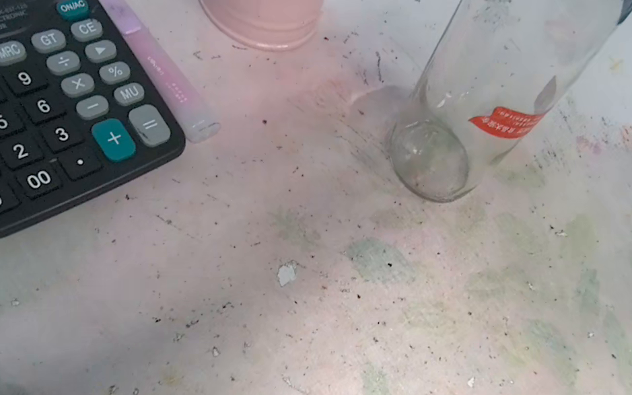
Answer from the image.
The camera is separated from the surface at (x=532, y=73) by 22.9 centimeters.
Relative to the camera, the surface at (x=552, y=370) sits at a depth of 28.7 centimeters.
The surface at (x=90, y=50) appears at a camera distance of 29.6 centimeters.
